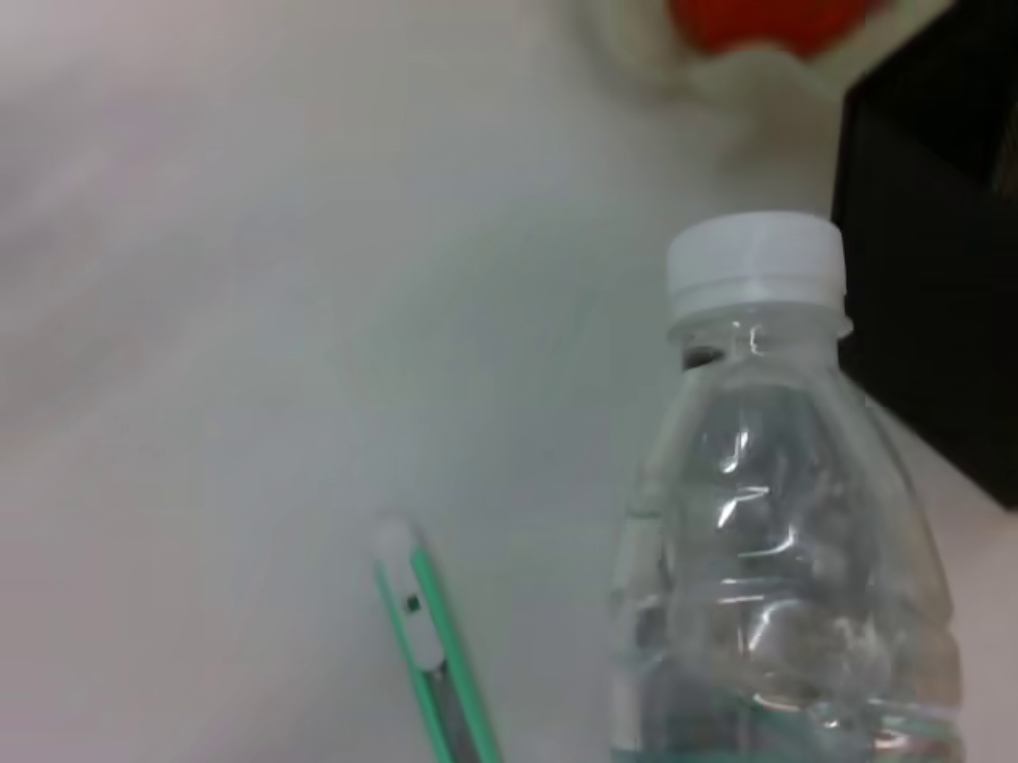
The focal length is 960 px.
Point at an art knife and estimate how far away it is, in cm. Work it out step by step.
Location: (430, 652)
Edges: (402, 654), (456, 636)
Span in the image = √((456 − 402)² + (654 − 636)²) = 57 px
Real span ≈ 1.6 cm
Depth = focal length × real span ÷ span in the image = 960 × 1.6 ÷ 57 = 26.9 cm
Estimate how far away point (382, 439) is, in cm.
31.9
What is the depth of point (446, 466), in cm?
31.0
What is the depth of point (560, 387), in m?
0.314
